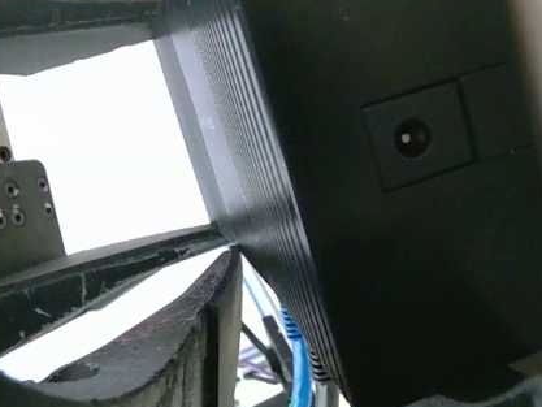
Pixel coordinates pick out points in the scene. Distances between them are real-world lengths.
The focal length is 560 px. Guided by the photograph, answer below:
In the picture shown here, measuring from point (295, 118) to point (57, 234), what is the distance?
17.4cm

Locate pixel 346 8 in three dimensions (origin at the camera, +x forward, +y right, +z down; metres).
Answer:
(0.061, 0.008, -0.021)

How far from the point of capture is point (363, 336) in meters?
0.071

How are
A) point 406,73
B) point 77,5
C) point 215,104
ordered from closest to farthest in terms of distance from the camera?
point 406,73 < point 215,104 < point 77,5

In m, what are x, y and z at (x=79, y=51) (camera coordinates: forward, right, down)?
(0.188, -0.063, -0.050)

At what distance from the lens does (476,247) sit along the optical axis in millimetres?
68

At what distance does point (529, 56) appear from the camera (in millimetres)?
58

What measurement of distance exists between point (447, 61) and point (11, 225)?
0.175 m

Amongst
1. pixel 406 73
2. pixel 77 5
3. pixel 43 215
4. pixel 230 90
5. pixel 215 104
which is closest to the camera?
pixel 406 73

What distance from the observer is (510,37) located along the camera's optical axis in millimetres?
60

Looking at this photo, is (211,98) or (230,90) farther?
(211,98)

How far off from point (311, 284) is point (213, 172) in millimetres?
77

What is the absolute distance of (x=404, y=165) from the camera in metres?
0.065

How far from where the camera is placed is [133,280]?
0.560 feet

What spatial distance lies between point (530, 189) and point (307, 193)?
27 millimetres

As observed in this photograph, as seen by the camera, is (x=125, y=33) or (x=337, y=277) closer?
(x=337, y=277)

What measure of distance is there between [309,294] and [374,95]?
0.099 feet

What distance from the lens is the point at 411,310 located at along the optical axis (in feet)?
0.229

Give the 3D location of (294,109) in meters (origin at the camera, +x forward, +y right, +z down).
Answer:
(0.064, 0.003, -0.011)

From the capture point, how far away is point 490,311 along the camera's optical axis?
70mm

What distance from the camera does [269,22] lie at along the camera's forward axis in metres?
0.061

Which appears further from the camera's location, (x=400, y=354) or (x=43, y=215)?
(x=43, y=215)
